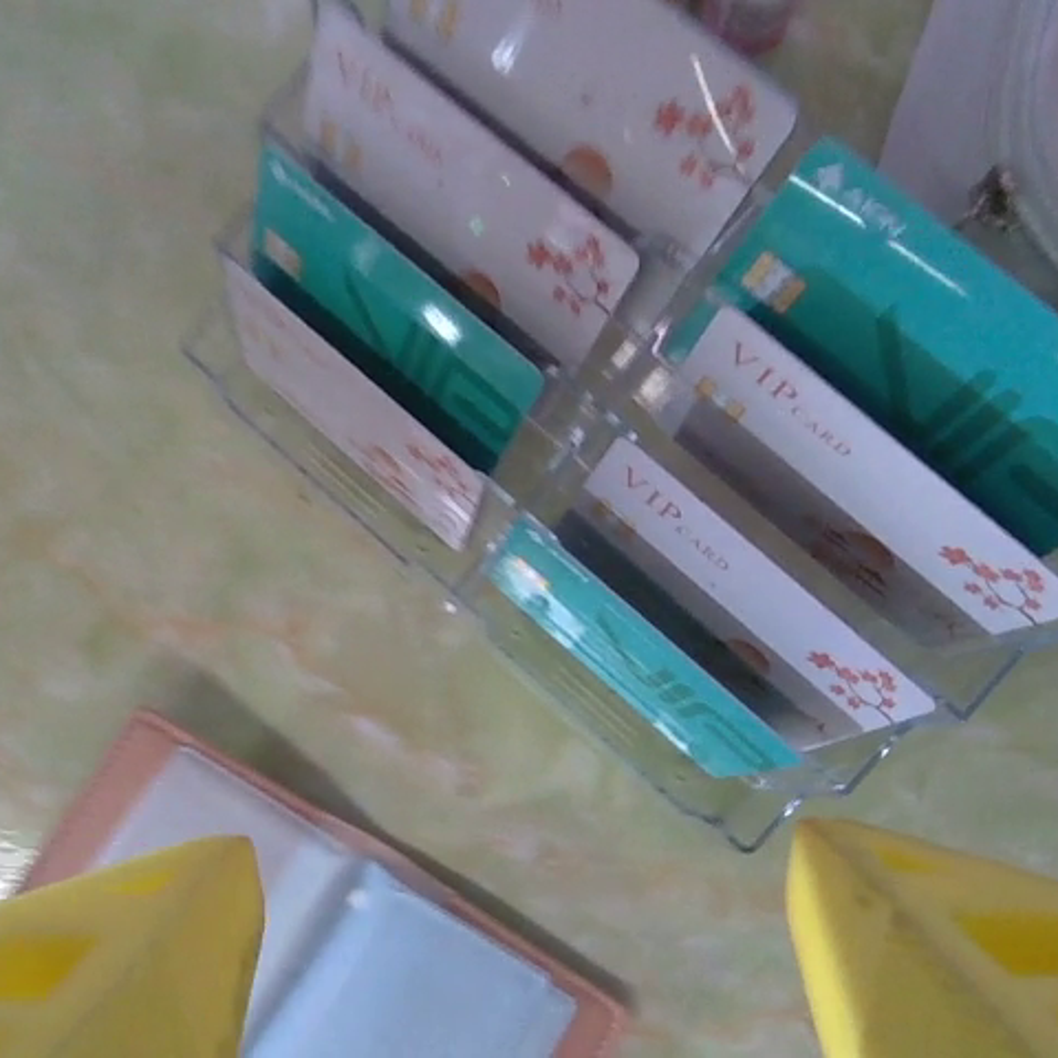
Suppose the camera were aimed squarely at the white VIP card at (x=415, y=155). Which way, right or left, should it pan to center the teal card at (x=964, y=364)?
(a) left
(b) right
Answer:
(b) right
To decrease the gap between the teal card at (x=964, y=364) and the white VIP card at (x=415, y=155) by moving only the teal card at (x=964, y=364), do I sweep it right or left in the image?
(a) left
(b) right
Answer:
(a) left
